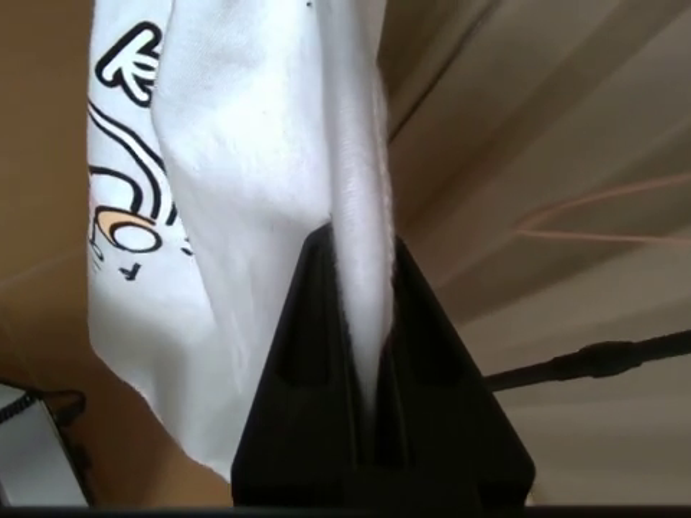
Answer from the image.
**the spot at pixel <144, 491> vs the spot at pixel <644, 124>, which is further away**
spot at pixel <144, 491>

**the spot at pixel <56, 464> vs the spot at pixel <2, 51>, which is further away**
spot at pixel <2, 51>

**the spot at pixel <635, 107> vs the spot at pixel <45, 164>, which is further away**
spot at pixel <45, 164>

**Please report the distance between the lens and the spot at pixel <58, 135>. (in inches)**
44.3

**I'm wondering how far the spot at pixel <45, 164> is from the spot at pixel <635, 107>. (in inches)**
47.4

